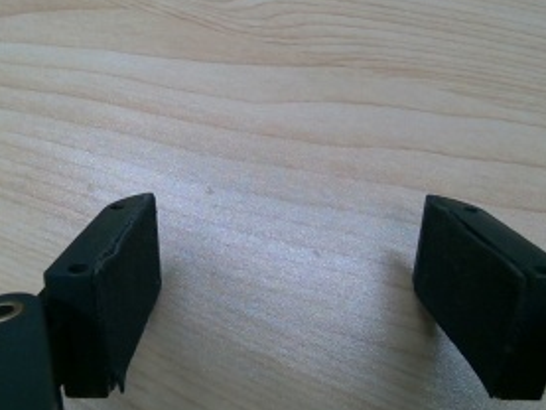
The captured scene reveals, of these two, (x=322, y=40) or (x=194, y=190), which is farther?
(x=322, y=40)

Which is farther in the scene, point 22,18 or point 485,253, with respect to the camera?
point 22,18

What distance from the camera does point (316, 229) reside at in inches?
4.46

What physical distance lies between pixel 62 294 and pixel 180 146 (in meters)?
0.070

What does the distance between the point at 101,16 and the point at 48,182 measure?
0.070 meters

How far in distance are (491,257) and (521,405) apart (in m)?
0.046

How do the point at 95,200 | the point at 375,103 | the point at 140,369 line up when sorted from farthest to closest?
the point at 375,103, the point at 95,200, the point at 140,369

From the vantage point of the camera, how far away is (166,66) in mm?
140

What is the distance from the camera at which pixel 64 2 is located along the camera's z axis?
15.5cm

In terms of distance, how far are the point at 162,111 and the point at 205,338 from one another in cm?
7.1

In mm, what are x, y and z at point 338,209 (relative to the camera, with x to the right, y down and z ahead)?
(17, 1, 116)

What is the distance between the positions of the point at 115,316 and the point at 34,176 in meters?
0.070

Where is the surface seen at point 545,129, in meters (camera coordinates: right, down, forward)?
(0.082, -0.023, 0.133)

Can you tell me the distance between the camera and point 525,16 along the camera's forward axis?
0.523 ft

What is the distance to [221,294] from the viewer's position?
103mm

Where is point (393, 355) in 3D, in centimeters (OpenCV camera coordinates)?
(2.7, 3.4, 9.8)

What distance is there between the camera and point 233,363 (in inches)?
3.77

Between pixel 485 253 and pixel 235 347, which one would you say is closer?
pixel 485 253

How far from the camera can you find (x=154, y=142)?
0.125 metres

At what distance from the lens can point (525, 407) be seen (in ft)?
0.308

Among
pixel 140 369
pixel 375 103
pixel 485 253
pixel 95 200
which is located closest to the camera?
pixel 485 253

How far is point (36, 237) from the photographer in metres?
0.108
